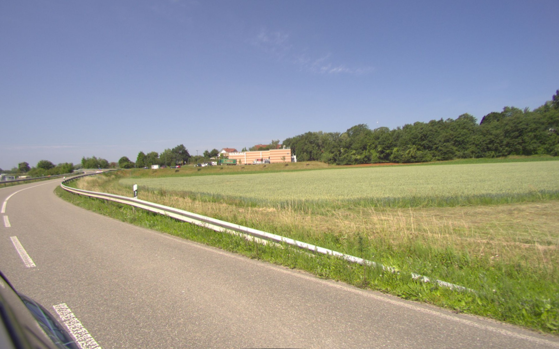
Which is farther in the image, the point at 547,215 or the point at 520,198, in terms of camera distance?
the point at 520,198

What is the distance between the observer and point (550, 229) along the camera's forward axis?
1033 centimetres

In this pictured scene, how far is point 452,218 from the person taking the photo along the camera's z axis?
500 inches

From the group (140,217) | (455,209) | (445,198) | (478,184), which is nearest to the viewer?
(140,217)

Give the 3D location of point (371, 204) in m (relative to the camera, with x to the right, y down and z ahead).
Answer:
(5.38, 1.69, 16.29)

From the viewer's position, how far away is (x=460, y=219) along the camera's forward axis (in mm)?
12565

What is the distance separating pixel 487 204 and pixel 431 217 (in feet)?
20.3

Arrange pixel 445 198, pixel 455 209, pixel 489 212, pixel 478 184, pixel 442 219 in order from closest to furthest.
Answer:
pixel 442 219 < pixel 489 212 < pixel 455 209 < pixel 445 198 < pixel 478 184

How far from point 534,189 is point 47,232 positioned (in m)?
24.3

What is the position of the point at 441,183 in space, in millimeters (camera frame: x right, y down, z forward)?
(13368, 822, 23319)

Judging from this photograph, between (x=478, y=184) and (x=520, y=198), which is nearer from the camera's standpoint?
(x=520, y=198)

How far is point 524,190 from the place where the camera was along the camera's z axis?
705 inches

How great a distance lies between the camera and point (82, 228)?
9092 mm

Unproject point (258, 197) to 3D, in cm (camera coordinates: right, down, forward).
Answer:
(-114, 157, 1956)

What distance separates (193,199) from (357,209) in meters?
13.1

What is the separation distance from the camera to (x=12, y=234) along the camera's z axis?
8.05 m

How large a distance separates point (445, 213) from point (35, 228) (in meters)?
16.6

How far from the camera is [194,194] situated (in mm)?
24026

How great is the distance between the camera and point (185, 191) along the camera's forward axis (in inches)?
1051

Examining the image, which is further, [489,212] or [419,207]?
[419,207]

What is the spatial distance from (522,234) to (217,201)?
54.1ft

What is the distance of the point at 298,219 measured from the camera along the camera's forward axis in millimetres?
13530

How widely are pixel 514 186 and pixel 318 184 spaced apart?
578 inches
